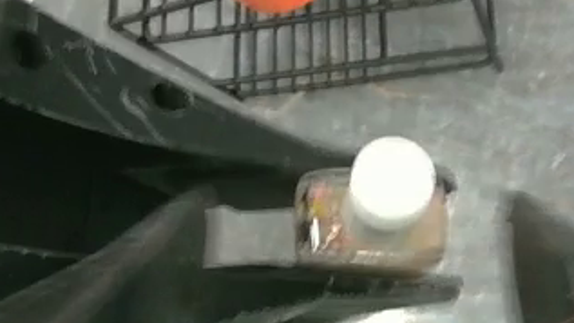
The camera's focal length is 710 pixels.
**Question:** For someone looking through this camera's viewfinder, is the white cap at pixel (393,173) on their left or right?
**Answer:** right

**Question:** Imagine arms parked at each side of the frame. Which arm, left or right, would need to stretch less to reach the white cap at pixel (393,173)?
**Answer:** right

